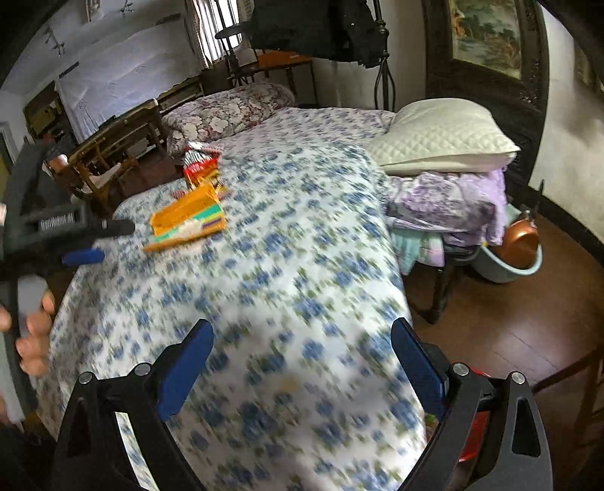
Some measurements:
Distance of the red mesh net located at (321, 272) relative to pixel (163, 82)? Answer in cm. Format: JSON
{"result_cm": null}
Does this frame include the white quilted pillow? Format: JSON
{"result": true}
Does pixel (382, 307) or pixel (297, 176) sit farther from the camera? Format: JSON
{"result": "pixel (297, 176)"}
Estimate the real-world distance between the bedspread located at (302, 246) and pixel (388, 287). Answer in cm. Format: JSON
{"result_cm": 8.4}
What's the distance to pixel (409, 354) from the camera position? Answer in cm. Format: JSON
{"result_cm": 8.7}
